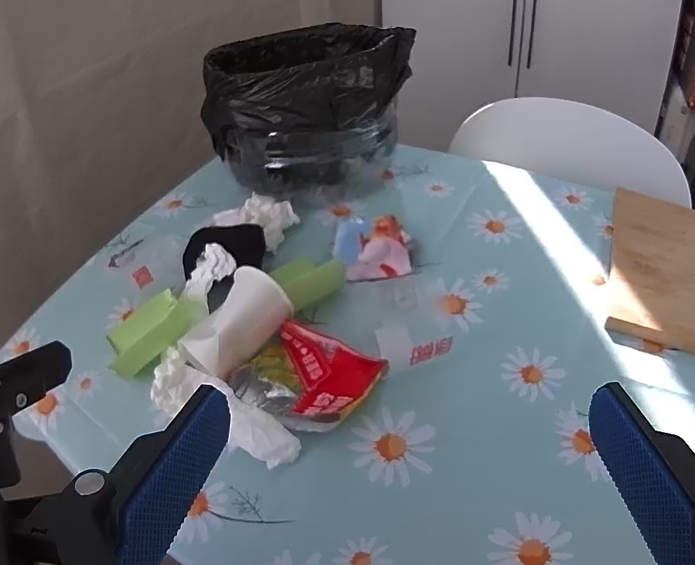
Prompt: Which is closer to the camera if you compare the spot at pixel column 437, row 404 and the spot at pixel column 100, row 319? Return JSON.
Response: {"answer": "spot at pixel column 437, row 404"}

Prompt: Camera-to-spot at pixel column 421, row 200 range in inches? Return JSON.
Response: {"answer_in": 21.1}

Prompt: Given the spot at pixel column 265, row 172 and the spot at pixel column 508, row 507, return the one closer to the camera. Return JSON.
Response: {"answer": "spot at pixel column 508, row 507"}

Prompt: Any idea how far the spot at pixel column 100, row 319 is from the spot at pixel column 471, row 317 in inches? Return JSON.
Response: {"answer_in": 15.3}

Prompt: Is it the spot at pixel column 547, row 127 or the spot at pixel column 471, row 317 that's farther from the camera? Return JSON.
Response: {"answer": "spot at pixel column 547, row 127"}

Prompt: how far is it the spot at pixel column 508, row 507 to the spot at pixel column 265, row 172
Answer in inches. Return JSON.
Response: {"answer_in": 16.2}

